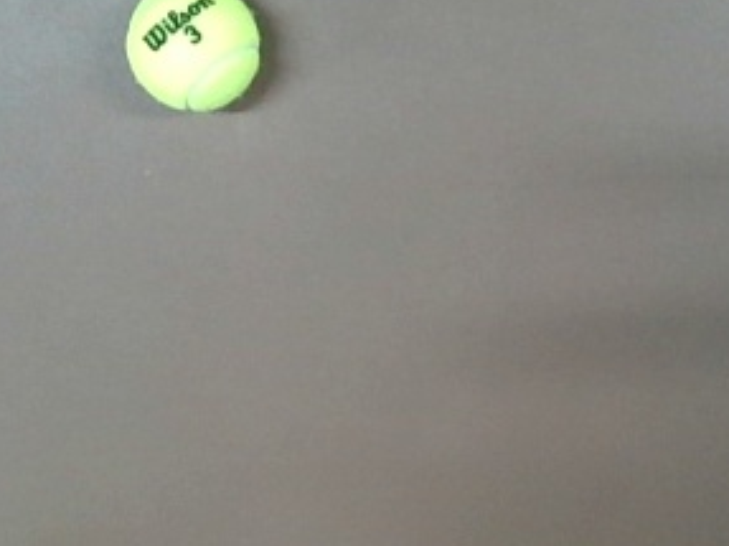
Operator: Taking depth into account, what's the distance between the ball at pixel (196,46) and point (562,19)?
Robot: approximately 0.201 m
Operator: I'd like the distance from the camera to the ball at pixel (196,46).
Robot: approximately 0.502 m
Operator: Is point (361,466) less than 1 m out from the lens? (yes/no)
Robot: yes
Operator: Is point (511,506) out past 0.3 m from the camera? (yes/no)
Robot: yes
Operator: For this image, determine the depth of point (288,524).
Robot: approximately 0.612 m
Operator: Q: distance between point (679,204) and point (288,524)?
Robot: approximately 0.306 m
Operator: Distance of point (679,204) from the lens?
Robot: approximately 0.565 m
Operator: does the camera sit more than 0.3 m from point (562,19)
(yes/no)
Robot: yes
